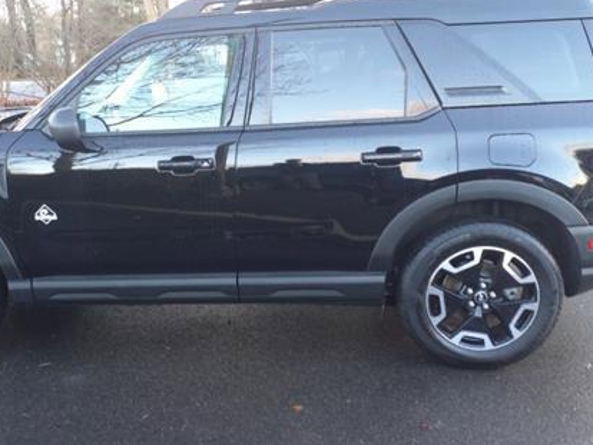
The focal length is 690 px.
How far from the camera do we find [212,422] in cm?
320

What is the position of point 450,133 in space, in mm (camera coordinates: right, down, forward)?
(738, -429, 3429)

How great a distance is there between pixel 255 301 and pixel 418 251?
2.87 ft

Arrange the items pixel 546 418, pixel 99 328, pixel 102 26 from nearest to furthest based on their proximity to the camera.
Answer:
1. pixel 546 418
2. pixel 99 328
3. pixel 102 26

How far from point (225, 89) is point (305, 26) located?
1.67 feet

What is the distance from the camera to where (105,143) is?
11.3ft

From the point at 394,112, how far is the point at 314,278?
925 mm

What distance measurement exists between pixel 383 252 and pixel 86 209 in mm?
1527

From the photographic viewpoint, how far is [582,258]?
3.56 meters

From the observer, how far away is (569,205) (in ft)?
11.5

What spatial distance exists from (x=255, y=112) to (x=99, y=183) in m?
0.87

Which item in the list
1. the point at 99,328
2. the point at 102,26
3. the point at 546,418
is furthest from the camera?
the point at 102,26

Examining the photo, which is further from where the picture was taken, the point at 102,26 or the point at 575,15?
the point at 102,26

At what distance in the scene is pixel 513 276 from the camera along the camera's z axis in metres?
3.59

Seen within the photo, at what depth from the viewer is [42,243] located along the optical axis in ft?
11.6

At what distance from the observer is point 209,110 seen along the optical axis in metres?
3.50

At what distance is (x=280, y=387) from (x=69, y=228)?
4.45 feet

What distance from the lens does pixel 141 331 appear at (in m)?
4.15

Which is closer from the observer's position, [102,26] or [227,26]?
[227,26]

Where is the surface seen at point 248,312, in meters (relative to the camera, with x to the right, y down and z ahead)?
(-0.31, 0.58, 4.43)

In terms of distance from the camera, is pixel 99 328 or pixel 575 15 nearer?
pixel 575 15

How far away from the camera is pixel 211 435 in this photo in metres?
3.10

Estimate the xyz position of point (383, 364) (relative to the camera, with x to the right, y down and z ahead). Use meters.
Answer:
(0.46, 0.76, 3.76)
